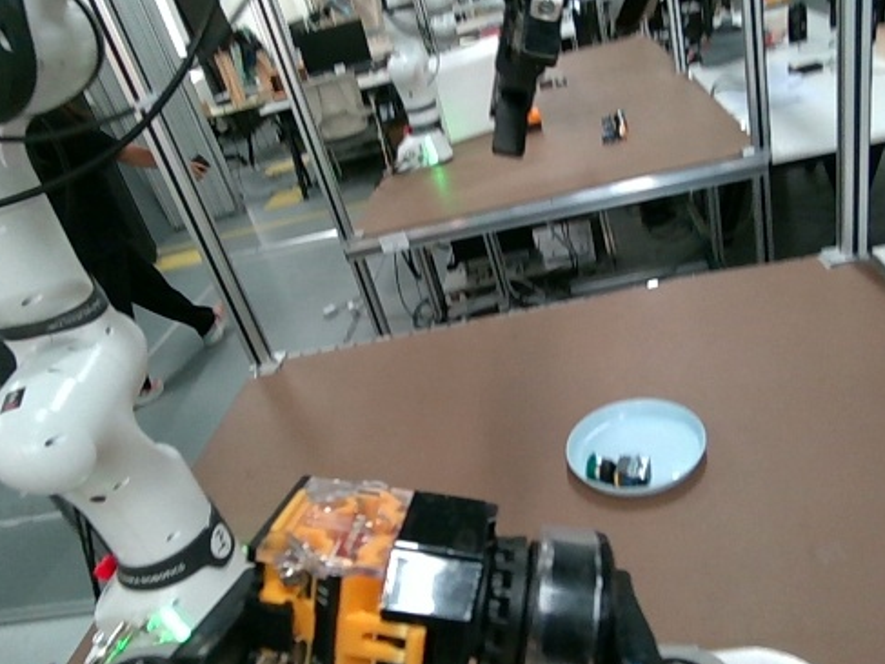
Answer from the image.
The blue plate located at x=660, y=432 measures 18.2 centimetres across.
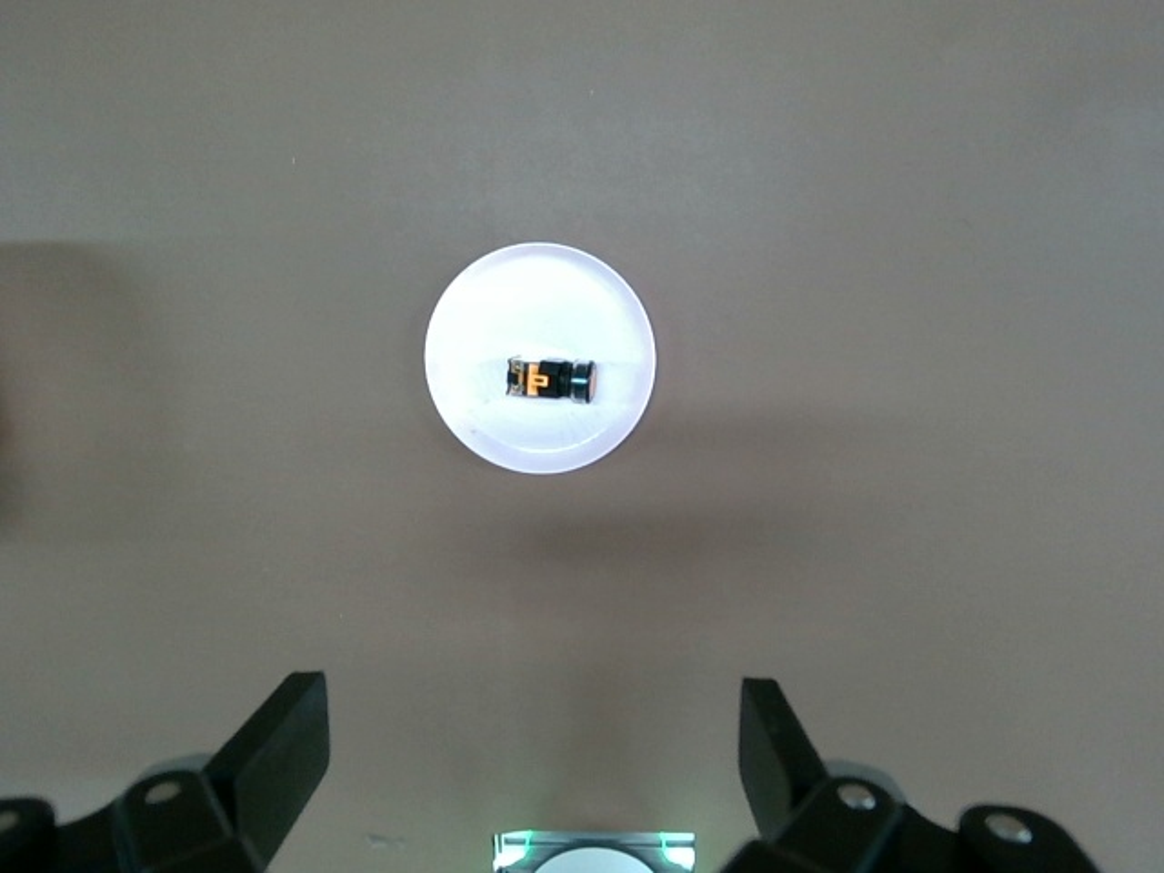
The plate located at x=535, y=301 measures 18.4 centimetres across.
